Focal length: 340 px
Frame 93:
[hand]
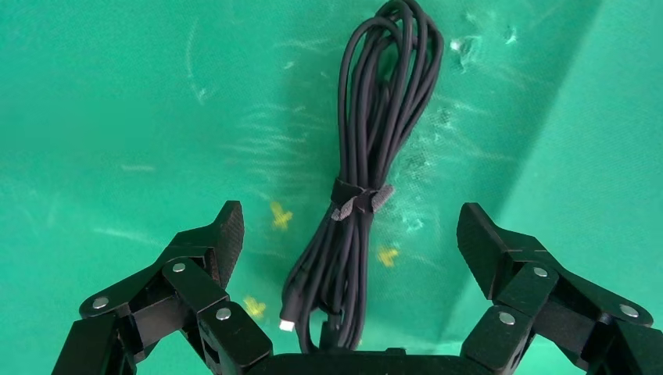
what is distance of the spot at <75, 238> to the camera 20.3 centimeters
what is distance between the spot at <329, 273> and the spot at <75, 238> 15.6 centimeters
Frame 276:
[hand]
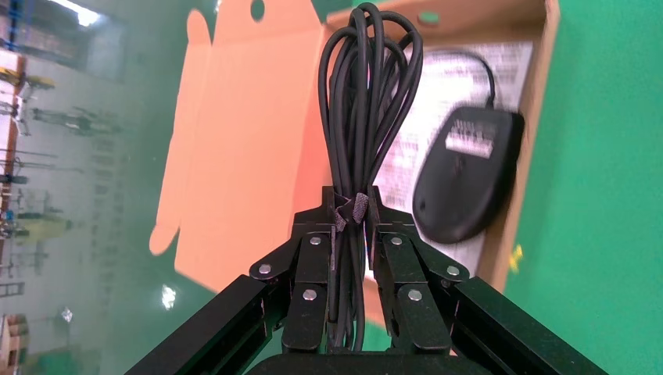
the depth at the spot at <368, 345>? 29.6 centimeters
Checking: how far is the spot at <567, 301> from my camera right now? 21.0 centimeters
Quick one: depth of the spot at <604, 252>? 19.9 centimeters
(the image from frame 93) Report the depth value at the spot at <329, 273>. 18.0 centimeters
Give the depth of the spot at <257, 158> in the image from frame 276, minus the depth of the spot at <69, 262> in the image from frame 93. 13.7 centimeters
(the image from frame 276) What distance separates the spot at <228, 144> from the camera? 37.9 centimeters
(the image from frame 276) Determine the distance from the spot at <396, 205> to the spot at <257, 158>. 14.9 centimeters
